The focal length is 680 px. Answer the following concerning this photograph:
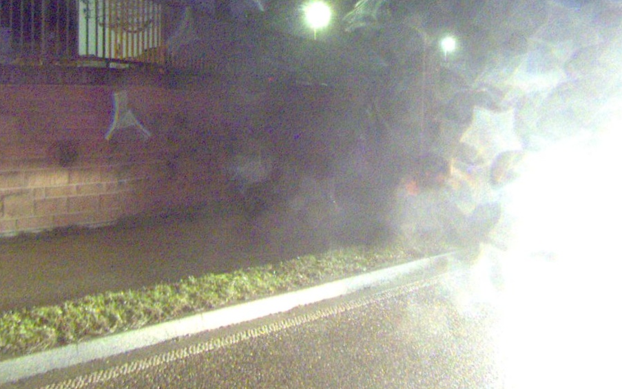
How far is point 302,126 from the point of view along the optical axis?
45.3 feet

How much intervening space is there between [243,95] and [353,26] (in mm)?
51098

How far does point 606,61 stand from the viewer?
2729 centimetres

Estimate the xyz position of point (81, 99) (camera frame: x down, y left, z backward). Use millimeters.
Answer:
(-997, 2555, -7361)

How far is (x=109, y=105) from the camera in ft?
25.1

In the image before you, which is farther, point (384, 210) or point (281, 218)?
point (384, 210)

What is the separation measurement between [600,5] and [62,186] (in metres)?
24.6

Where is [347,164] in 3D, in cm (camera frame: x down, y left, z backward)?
(-68, -81, -1632)

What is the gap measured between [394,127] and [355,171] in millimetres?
4469

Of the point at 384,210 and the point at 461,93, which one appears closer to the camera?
the point at 384,210

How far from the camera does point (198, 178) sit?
31.9ft

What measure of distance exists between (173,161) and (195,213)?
821 millimetres

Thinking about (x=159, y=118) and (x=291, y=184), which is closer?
(x=159, y=118)

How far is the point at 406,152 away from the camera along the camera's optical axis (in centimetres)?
2198

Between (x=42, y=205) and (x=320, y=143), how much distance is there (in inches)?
328

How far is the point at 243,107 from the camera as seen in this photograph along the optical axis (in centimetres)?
1126

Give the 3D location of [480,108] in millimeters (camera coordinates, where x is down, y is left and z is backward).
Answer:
(-4253, -8378, -36811)

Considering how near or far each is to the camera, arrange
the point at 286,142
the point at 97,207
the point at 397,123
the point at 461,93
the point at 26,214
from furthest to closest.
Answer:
the point at 461,93
the point at 397,123
the point at 286,142
the point at 97,207
the point at 26,214

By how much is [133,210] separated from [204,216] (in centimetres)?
92

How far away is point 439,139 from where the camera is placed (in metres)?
27.2

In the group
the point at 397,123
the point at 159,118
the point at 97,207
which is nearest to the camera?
the point at 97,207

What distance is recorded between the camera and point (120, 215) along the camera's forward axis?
7.87m

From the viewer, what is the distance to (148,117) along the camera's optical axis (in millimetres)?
8452
